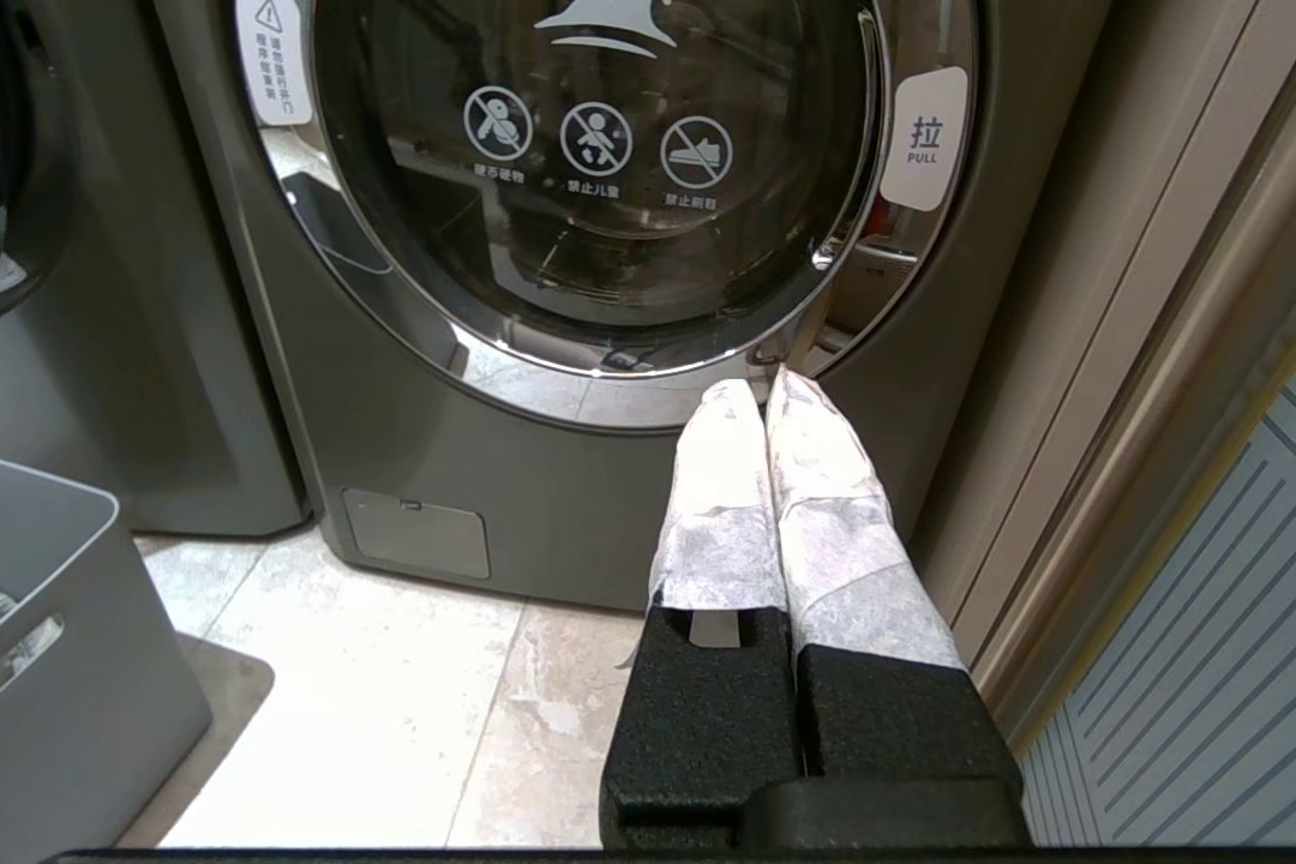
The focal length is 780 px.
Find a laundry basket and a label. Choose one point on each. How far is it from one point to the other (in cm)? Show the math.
Laundry basket: pixel (47, 763), depth ≈ 58.1 cm
Label: pixel (931, 94), depth ≈ 54.6 cm
Offset across the image ≈ 82.3 cm
Depth offset = 58.1 - 54.6 = 3.5 cm
Straight-line distance = sqrt(offset across the image^2 + depth offset^2) = sqrt(82.3^2 + 3.5^2) = 82.4 cm
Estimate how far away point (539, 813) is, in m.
0.735
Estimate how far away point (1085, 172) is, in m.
0.611
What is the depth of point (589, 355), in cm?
68.6
